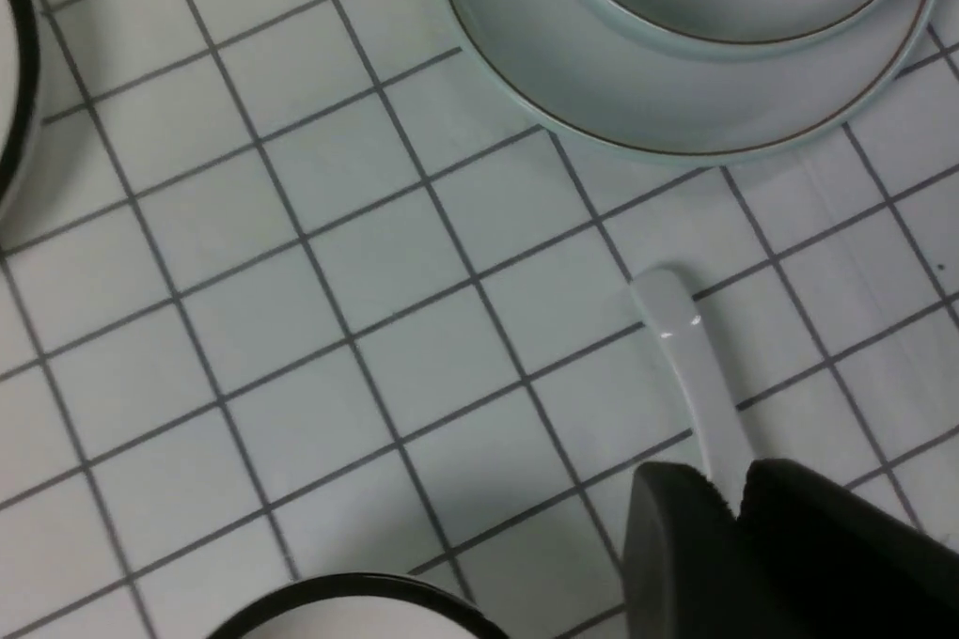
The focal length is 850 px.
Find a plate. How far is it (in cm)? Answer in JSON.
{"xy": [673, 109], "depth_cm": 29.5}
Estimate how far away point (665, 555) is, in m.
0.096
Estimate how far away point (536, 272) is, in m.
0.295
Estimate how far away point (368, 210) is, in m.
0.298
